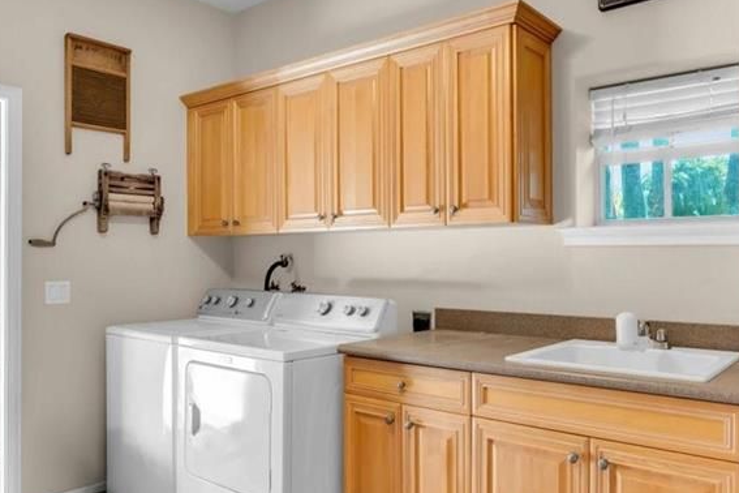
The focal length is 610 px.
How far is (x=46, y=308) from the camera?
3348 millimetres

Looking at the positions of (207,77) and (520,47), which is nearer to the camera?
(520,47)

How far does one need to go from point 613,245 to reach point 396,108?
1.12 meters

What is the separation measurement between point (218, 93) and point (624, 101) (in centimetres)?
231

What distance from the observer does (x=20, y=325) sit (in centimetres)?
325

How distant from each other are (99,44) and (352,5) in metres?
1.39

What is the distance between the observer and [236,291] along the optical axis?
12.3ft

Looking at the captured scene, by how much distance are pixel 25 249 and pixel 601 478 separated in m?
2.89

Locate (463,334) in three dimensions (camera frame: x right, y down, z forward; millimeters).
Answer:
(444, 406, 2806)

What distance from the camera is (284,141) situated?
130 inches

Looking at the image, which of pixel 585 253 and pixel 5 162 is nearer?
pixel 585 253

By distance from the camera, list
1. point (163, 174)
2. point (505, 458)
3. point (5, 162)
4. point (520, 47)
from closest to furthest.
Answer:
1. point (505, 458)
2. point (520, 47)
3. point (5, 162)
4. point (163, 174)

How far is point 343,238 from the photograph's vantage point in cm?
346

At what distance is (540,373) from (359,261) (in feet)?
5.34

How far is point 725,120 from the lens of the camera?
7.15 feet

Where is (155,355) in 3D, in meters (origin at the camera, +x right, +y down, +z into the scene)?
(-1.00, 0.52, 3.09)

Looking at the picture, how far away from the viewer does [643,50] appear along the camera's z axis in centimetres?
232

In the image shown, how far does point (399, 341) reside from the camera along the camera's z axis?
2.63m

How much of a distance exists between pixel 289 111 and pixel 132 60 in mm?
1075

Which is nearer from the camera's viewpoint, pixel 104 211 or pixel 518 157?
pixel 518 157

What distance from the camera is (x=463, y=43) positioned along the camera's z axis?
8.22 feet

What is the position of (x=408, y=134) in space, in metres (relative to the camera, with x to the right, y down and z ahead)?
(0.19, -0.49, 2.72)

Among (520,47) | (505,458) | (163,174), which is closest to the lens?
(505,458)
